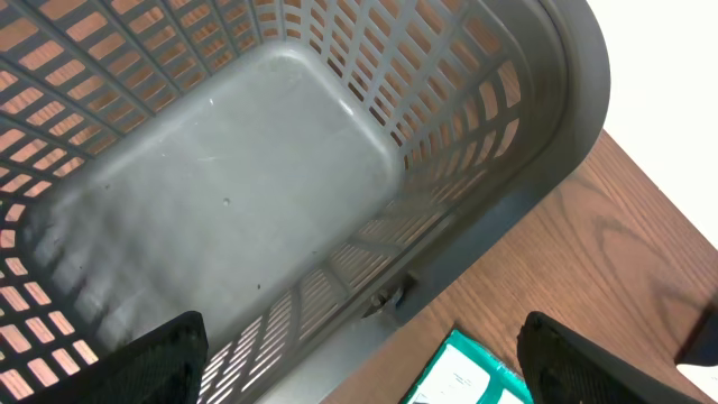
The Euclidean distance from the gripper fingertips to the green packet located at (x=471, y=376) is 14.7 inches.
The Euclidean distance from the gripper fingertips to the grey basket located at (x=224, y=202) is 13.5 inches.
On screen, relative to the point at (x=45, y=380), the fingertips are higher.
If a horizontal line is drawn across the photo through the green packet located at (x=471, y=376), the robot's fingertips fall above it.
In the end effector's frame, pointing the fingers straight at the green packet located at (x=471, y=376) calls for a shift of 4.9 inches right and 11.2 inches down.
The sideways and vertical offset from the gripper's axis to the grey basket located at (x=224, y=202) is 5.9 inches left and 4.1 inches down.
